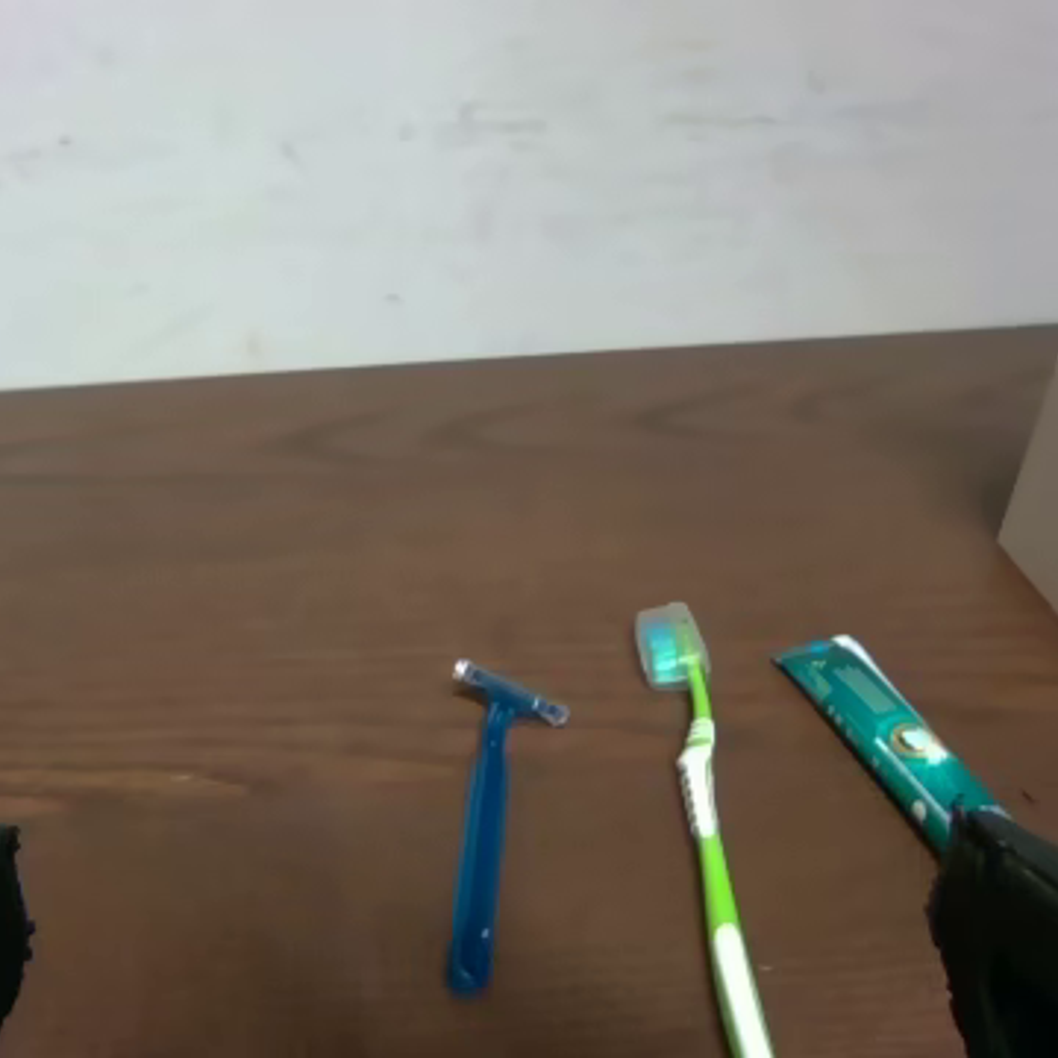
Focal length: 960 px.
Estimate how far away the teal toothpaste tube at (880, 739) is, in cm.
32.4
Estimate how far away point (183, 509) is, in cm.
47.7
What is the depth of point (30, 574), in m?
0.433
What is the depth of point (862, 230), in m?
0.593
